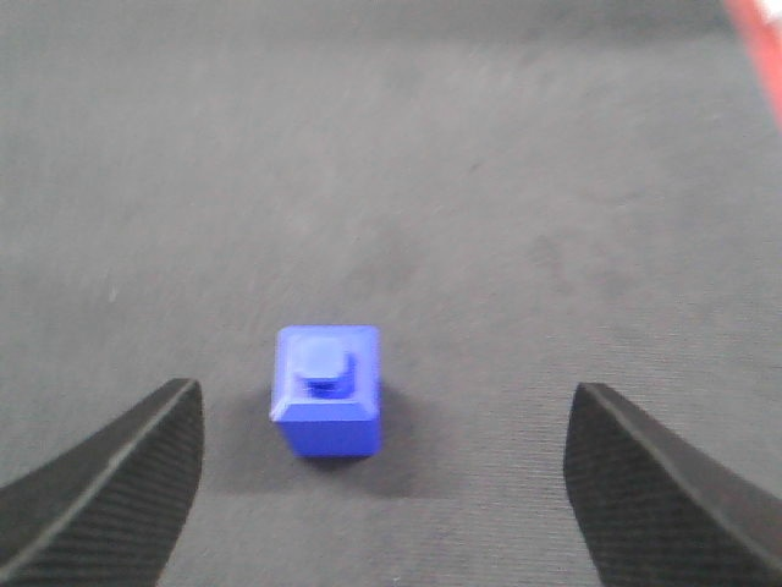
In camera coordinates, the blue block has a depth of 10.3 inches.
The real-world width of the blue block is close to 1.9 inches.
